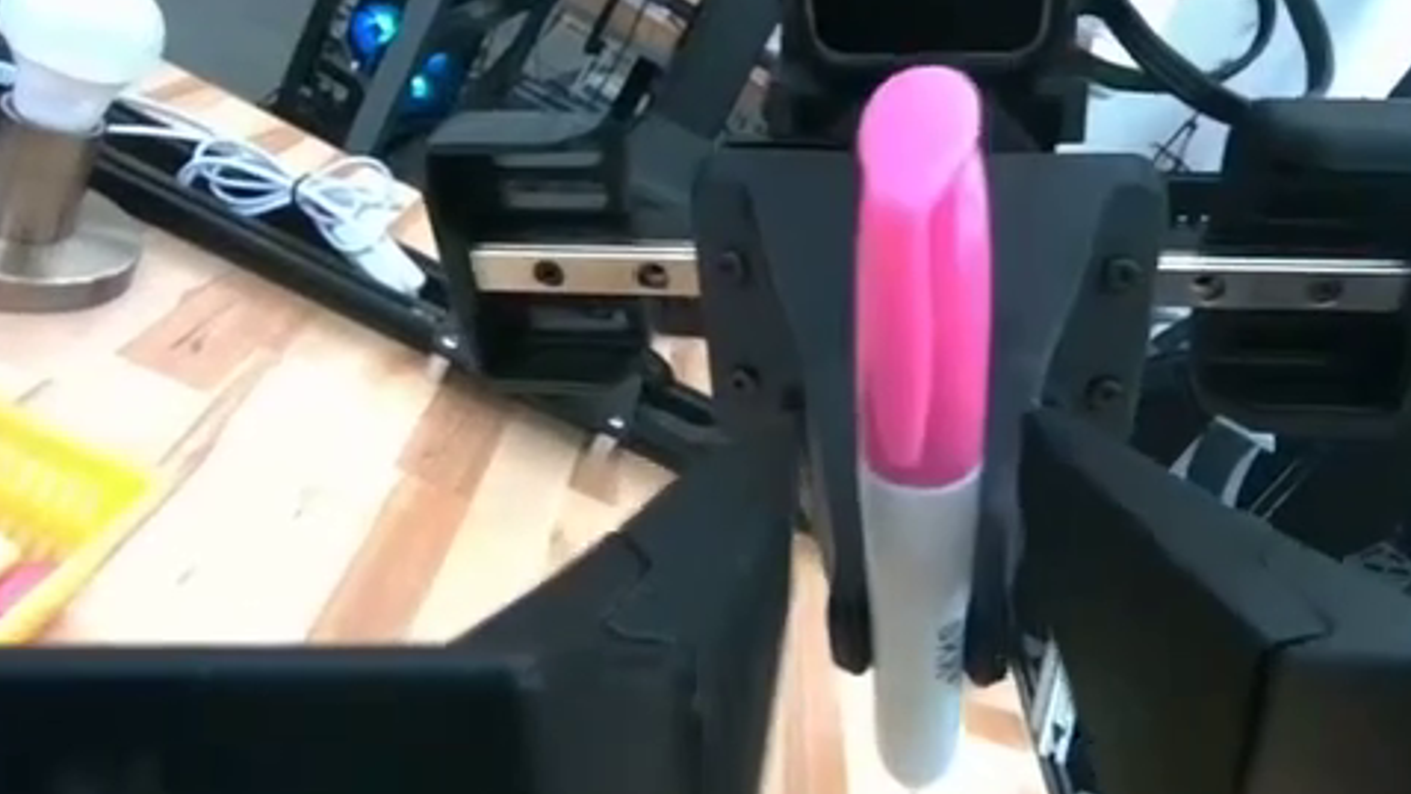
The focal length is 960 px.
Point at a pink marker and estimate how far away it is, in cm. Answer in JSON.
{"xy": [925, 228], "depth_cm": 8.2}
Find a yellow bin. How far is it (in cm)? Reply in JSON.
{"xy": [45, 491], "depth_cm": 32.4}
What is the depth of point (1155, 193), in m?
0.150
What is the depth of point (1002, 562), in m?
0.113
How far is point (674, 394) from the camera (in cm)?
63.7
